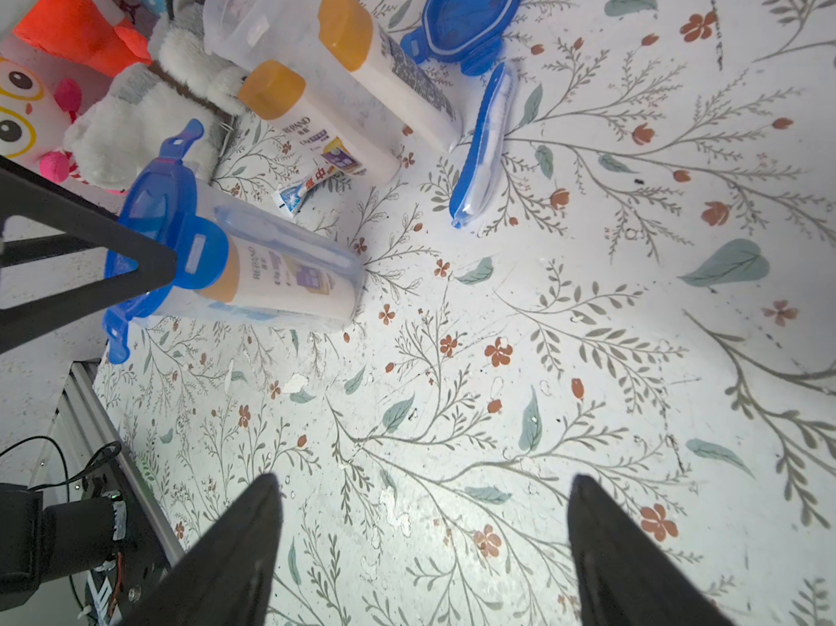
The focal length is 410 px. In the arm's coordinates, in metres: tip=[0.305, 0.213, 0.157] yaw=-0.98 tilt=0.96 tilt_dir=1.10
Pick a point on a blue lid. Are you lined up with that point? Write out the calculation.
Blue lid: pixel (471, 6)
Where the gripper would land if it went straight down: (588, 457)
Offset right in the picture ≈ -0.050 m
Offset up in the picture ≈ 0.304 m
Picture right, in the arm's axes = (cos(yaw), sin(yaw)) = (cos(-0.98), sin(-0.98)) = (0.557, -0.830)
Picture up, in the arm's axes = (-sin(yaw), cos(yaw)) = (0.830, 0.557)
Move = offset right × picture right + offset up × picture up = -0.050 × (0.557, -0.830) + 0.304 × (0.830, 0.557) = (0.224, 0.211) m
Goal = tip + move = (0.305, 0.213) + (0.224, 0.211) = (0.529, 0.424) m
Distance to move = √(0.224² + 0.211²) = 0.308 m
Lined up (within 0.02 m)? 0.308 ≥ 0.02, so no
